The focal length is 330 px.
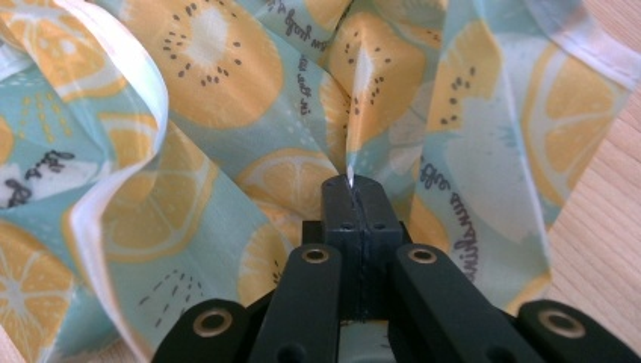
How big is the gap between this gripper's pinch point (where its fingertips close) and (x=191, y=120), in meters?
0.060

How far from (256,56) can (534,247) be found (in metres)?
0.116

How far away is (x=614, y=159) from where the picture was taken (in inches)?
5.21

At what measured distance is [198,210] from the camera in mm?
95

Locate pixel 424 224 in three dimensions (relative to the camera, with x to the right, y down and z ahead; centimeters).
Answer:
(3.0, 1.3, 9.5)

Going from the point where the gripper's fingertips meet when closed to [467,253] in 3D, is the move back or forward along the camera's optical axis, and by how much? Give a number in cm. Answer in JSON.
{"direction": "back", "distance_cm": 2.2}

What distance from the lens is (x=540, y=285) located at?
87 mm

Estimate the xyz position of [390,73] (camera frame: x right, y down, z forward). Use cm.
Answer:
(2.2, -3.4, 10.4)

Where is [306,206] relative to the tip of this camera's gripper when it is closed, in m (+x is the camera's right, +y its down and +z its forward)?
(-0.014, 0.002, 0.004)

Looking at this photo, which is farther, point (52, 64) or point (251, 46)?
point (251, 46)

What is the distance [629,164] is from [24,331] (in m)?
0.213

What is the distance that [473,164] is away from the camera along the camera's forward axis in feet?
0.289

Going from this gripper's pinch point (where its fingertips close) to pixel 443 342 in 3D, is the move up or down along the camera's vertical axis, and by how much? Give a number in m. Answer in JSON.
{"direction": "down", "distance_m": 0.018}

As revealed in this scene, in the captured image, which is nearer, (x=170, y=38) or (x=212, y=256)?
(x=212, y=256)

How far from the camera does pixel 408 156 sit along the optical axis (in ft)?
0.356

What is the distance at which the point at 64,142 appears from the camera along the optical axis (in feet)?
0.334

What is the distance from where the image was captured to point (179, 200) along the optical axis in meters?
0.094

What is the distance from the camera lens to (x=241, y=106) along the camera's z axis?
0.116 m

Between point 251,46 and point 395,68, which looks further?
point 251,46

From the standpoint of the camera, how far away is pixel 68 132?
0.103 metres

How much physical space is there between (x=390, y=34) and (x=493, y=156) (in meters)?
0.071

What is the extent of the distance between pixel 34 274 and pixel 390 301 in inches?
3.66

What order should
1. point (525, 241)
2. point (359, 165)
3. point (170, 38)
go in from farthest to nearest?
point (170, 38), point (359, 165), point (525, 241)

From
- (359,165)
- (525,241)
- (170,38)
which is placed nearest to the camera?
(525,241)

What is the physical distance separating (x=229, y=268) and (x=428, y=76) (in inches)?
3.90

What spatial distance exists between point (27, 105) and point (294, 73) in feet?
0.288

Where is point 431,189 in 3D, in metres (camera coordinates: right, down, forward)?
(0.032, 0.002, 0.093)
